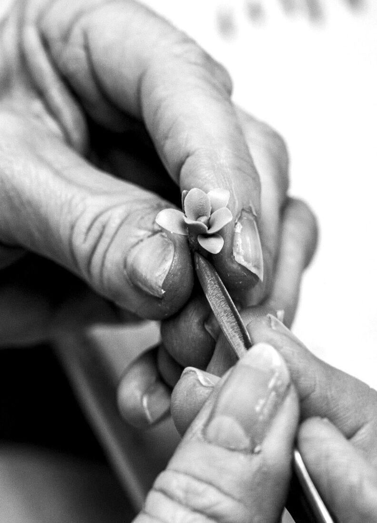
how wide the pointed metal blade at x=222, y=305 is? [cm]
Just about 0.4 cm.
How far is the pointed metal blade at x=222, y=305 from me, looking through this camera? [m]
Roughly 0.178 m.
